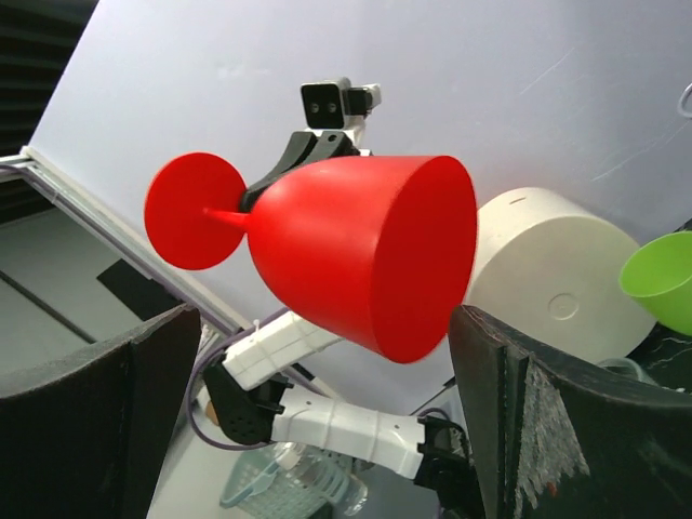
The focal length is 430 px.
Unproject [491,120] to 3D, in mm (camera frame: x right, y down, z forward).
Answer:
(233, -230, 682)

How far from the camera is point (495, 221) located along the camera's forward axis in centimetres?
58.6

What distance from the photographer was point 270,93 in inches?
28.21

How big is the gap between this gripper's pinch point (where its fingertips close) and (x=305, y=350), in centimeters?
35.6

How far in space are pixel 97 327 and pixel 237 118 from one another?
3014 mm

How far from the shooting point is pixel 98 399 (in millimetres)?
84

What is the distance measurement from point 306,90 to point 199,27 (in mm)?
435

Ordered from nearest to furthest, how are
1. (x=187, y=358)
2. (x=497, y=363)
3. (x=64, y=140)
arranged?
1. (x=497, y=363)
2. (x=187, y=358)
3. (x=64, y=140)

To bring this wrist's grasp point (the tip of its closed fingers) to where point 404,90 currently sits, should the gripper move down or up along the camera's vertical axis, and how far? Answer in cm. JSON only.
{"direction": "up", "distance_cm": 29.6}

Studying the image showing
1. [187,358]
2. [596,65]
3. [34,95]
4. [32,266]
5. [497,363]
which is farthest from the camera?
[32,266]

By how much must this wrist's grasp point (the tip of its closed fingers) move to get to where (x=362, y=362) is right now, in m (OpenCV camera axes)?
(0.041, 0.191, 0.741)

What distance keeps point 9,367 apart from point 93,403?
338.0 centimetres

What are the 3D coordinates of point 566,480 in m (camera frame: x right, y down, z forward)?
(0.039, 0.039, 0.075)

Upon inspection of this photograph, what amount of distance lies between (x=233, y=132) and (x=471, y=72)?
41.2cm

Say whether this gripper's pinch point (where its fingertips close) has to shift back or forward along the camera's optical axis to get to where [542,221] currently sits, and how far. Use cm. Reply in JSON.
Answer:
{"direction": "forward", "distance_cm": 35.9}

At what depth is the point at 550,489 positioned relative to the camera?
0.263ft

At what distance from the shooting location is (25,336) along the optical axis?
2820 mm

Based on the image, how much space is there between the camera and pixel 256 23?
0.679m

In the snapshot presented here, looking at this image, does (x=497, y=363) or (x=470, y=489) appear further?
(x=470, y=489)

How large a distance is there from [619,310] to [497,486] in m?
0.530

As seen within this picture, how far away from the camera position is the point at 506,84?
660mm

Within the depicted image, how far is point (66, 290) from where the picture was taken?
10.435ft

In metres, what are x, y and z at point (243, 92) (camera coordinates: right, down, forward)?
(-0.176, -0.292, 0.722)

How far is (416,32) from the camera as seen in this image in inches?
25.63

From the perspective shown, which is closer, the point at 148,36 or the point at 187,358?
the point at 187,358

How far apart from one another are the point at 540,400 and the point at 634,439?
0.026 meters

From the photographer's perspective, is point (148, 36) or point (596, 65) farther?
point (148, 36)
